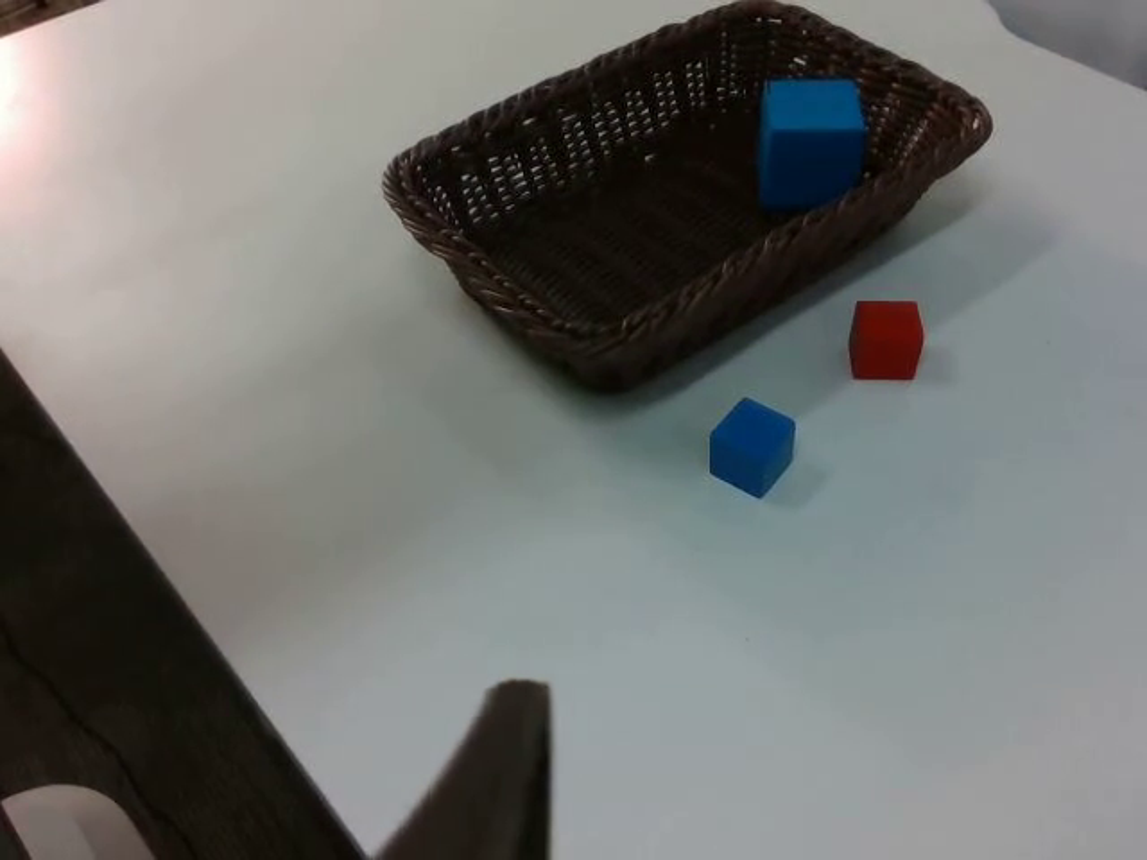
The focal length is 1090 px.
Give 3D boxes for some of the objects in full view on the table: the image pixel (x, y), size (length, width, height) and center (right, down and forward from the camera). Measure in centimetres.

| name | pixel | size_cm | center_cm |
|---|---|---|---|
| small blue cube | [753, 447] | [3.2, 3.2, 2.7] | [8.2, 1.2, 49.9] |
| small red cube | [886, 337] | [3.1, 2.6, 2.8] | [15.4, -4.3, 54.7] |

